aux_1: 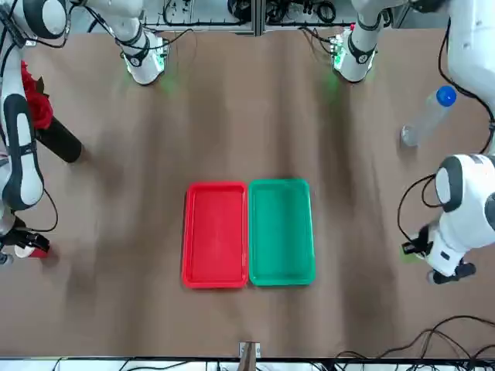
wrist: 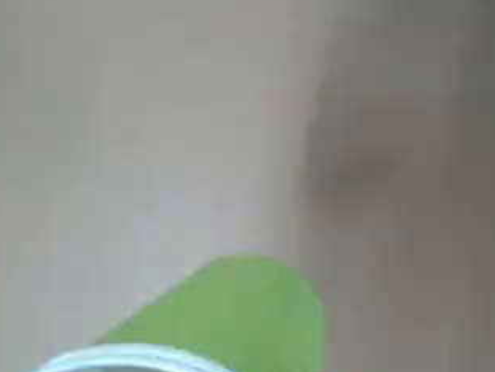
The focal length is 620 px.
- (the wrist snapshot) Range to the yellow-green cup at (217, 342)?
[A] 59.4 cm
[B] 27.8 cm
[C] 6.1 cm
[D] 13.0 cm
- D
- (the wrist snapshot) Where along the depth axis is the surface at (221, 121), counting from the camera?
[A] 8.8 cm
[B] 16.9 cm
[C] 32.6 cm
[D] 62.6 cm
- C
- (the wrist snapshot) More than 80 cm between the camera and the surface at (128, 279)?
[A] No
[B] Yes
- A
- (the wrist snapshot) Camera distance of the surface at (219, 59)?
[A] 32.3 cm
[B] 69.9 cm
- A
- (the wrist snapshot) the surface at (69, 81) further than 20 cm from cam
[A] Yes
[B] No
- A
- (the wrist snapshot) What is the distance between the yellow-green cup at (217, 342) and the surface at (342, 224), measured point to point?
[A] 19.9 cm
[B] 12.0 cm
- A
